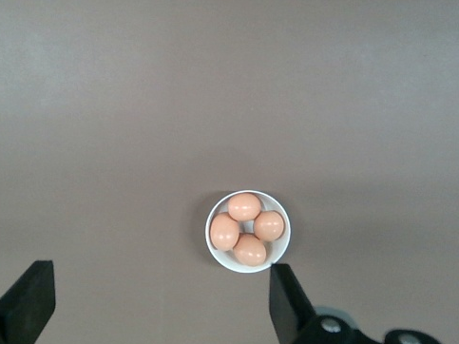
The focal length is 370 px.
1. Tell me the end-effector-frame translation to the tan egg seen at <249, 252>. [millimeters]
You'd move 97 mm right, 138 mm down and 328 mm forward.
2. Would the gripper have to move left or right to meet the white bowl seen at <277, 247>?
Right, I think.
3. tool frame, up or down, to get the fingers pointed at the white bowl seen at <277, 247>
Go down.
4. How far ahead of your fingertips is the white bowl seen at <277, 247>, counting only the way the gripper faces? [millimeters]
346 mm.
